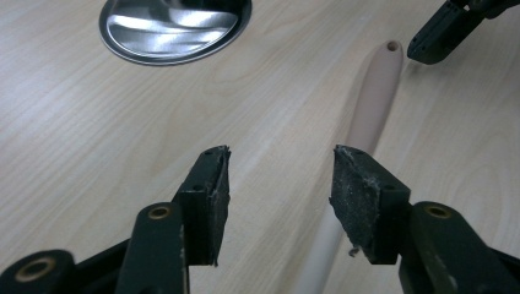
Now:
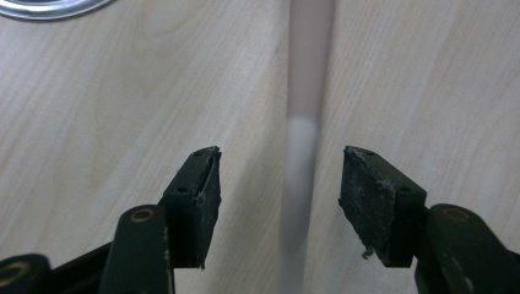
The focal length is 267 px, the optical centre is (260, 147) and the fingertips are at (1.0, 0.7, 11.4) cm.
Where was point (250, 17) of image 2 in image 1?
[289, 80]
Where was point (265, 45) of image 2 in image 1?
[297, 99]
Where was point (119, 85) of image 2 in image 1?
[188, 109]
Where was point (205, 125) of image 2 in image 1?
[245, 144]
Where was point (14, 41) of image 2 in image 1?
[124, 74]
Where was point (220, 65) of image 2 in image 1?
[263, 106]
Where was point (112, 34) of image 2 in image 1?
[191, 78]
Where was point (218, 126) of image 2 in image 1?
[255, 146]
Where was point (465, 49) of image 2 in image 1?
[445, 120]
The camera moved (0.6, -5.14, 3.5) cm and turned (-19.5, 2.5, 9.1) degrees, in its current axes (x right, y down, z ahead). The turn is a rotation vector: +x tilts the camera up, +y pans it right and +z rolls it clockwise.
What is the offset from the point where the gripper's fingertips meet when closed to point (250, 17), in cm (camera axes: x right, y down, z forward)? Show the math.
Match in image 1: (289, 80)
Lens distortion: small
With the camera's turn undone = (289, 80) rotated by (19.5, -2.5, -9.1) degrees = (260, -33)
Shift in y = -33 - 17 = -50 px
Pixels from centre = -33 - 147 = -180 px
Depth = (focal length * move down - pixels from centre * move ahead) / shift = (267 * (-5.14) - (-180) * 3.5) / (-50) = (-1372.38 - (-630)) / (-50) = -742.38 / (-50) = 14.8 cm
Right of the camera = (x - centre x) * depth / focal length = (250 - 260) * 14.8 / 267 = -0.6 cm
Down from the camera = (y - centre y) * depth / focal length = (17 - 147) * 14.8 / 267 = -7.2 cm
Offset = (right, down, depth) - fingertips = (-0.6, -7.2, 14.8) - (1.0, 0.7, 11.4) = (-1.6, -7.9, 3.4) cm
Between the fingers? no
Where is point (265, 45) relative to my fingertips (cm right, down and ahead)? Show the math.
Match in image 1: (297, 99)
Lens distortion: small
With the camera's turn undone = (297, 99) rotated by (19.5, -2.5, -9.1) degrees = (272, -10)
Shift in y = -10 - 45 = -55 px
Pixels from centre = -10 - 147 = -157 px
Depth = (focal length * move down - pixels from centre * move ahead) / shift = (267 * (-5.14) - (-157) * 3.5) / (-55) = (-1372.38 - (-549.5)) / (-55) = -822.88 / (-55) = 15.0 cm
Right of the camera = (x - centre x) * depth / focal length = (265 - 260) * 15.0 / 267 = 0.3 cm
Down from the camera = (y - centre y) * depth / focal length = (45 - 147) * 15.0 / 267 = -5.7 cm
Offset = (right, down, depth) - fingertips = (0.3, -5.7, 15.0) - (1.0, 0.7, 11.4) = (-0.7, -6.4, 3.6) cm
Between the fingers? no
